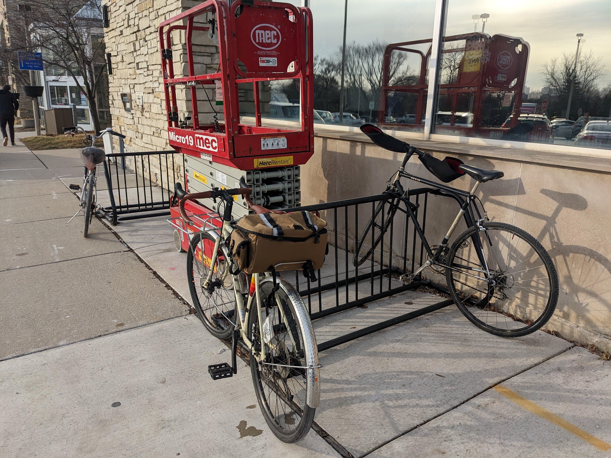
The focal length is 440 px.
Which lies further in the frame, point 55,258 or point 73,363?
point 55,258

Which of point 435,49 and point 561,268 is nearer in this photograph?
point 561,268

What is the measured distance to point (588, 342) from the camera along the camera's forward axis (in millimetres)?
3117

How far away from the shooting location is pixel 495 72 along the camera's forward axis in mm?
3977

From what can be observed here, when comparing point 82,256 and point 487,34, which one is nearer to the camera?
point 487,34

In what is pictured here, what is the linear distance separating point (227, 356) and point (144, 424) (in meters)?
0.75

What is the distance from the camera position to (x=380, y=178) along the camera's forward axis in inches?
181

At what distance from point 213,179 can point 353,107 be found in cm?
205

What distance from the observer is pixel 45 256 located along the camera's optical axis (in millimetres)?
5086

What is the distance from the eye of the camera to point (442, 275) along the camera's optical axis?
4.06 meters

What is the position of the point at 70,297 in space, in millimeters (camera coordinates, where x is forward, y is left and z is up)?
(4074, 2177, -635)

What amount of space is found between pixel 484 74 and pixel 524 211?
1.46m

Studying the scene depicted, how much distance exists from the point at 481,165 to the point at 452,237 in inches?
28.2

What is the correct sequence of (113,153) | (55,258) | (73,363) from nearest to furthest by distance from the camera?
(73,363) → (55,258) → (113,153)

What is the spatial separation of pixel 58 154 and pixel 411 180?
480 inches

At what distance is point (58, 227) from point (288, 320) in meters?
5.19

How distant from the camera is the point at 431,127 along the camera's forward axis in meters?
4.45

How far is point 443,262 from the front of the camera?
3498mm

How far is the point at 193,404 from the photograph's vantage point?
104 inches

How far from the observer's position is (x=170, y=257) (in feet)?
16.7

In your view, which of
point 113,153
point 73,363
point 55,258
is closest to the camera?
point 73,363

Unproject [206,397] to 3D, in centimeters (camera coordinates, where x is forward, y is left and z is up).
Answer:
(269, 61, -104)

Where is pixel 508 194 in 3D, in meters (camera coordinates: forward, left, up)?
(3.46, -1.60, 0.27)
